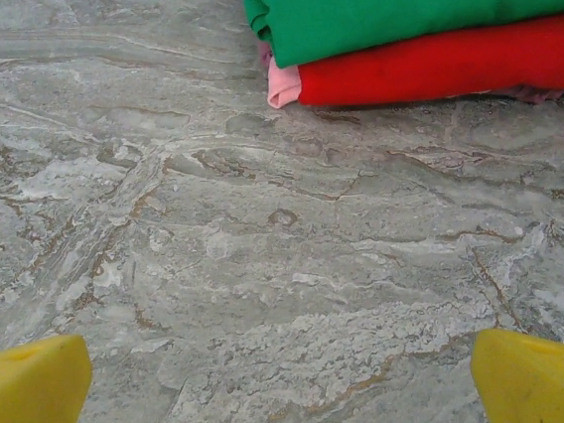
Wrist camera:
[request] I want to know how far the spot at (445, 67) is from the spot at (405, 7).
[reply] 4.2 cm
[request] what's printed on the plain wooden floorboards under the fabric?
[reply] there aren't any floorboards, the surface is grey with a veined, stone-like pattern.
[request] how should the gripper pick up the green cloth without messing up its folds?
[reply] grip the folded layers together, lift gently
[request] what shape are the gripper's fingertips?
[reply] they're chunky and blocky, with blunt, slightly rounded ends.
[request] Depth to the spot at (405, 7), please.
[reply] 22.0 cm
[request] I'd like the distance from the camera to the spot at (445, 67).
[reply] 22.9 cm
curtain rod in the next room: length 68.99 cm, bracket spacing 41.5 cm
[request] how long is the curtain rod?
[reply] 68.99 cm
